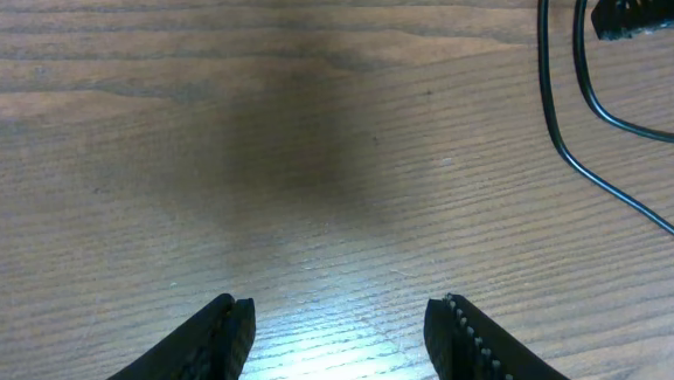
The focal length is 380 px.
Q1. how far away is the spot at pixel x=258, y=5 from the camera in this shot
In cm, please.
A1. Around 19.2 cm.

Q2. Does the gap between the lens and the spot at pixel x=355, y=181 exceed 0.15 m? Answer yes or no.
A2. Yes.

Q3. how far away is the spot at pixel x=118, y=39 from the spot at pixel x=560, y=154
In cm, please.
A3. Around 23.4 cm.

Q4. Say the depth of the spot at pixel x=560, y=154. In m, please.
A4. Around 0.203 m.

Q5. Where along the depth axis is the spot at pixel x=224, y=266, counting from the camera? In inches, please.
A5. Around 7.1 in.

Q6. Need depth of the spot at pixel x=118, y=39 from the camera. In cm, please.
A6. Around 18.3 cm.

